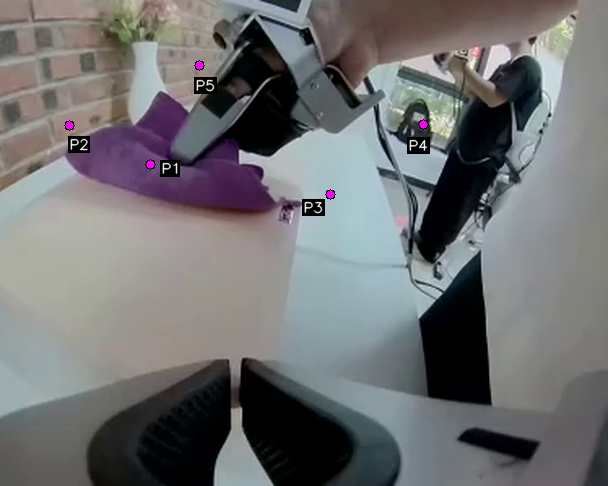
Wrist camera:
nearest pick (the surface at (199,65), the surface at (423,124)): The surface at (199,65).
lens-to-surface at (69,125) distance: 32.5 centimetres.
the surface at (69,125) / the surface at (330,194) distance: 54.1 centimetres.
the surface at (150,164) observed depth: 17.2 centimetres.
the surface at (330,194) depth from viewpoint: 41.7 centimetres.
